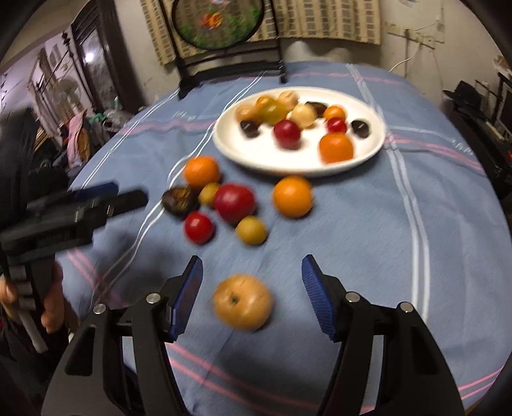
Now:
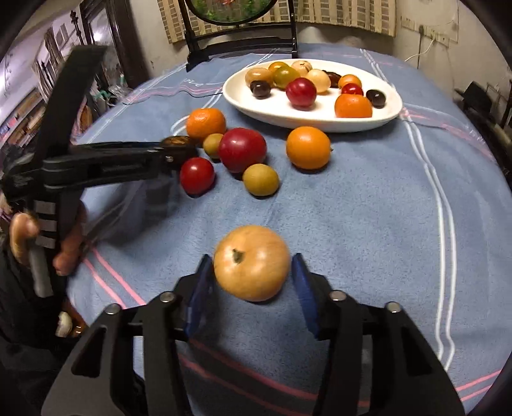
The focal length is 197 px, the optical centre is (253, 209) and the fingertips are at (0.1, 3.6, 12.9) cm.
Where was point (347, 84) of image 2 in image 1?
[331, 118]
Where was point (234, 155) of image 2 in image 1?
[228, 210]
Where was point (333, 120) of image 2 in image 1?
[316, 167]
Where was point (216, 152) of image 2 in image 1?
[213, 204]
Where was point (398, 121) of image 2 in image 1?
[382, 151]
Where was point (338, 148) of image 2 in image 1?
[321, 192]
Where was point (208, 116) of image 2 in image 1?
[203, 166]
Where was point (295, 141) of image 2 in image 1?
[281, 193]
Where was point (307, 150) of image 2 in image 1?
[291, 202]
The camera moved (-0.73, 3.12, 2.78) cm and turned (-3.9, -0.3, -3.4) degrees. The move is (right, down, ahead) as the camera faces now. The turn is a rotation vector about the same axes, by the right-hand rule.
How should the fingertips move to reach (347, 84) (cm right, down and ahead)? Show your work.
Match in image 1: (331, 118)
Lens distortion: too large to triangulate
Estimated depth ≈ 20.8 cm
Right of the camera ≈ 12.8 cm
Down from the camera ≈ -17.2 cm
Offset = (right, down, depth) - fingertips = (12.8, -17.2, 20.8) - (0.1, 3.6, 12.9) = (12.7, -20.8, 7.9) cm
Between the fingers? no
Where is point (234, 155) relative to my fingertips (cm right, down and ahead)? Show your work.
Match in image 1: (228, 210)
Lens distortion: small
With the camera's turn undone = (228, 210) rotated by (3.9, 0.3, 3.4) degrees = (229, 195)
Parallax in y = 195 - 155 = 40 px
Pixels from centre = 195 - 209 = -14 px
Depth = (focal length · move down - pixels from centre · move ahead) / parallax = (197 · 3.12 - (-14) · 2.78) / 40 = (614.64 - (-38.92)) / 40 = 653.56 / 40 = 16.3 cm
Right of the camera ≈ -1.7 cm
Down from the camera ≈ -4.7 cm
Offset = (right, down, depth) - fingertips = (-1.7, -4.7, 16.3) - (0.1, 3.6, 12.9) = (-1.8, -8.3, 3.4) cm
Between the fingers? no
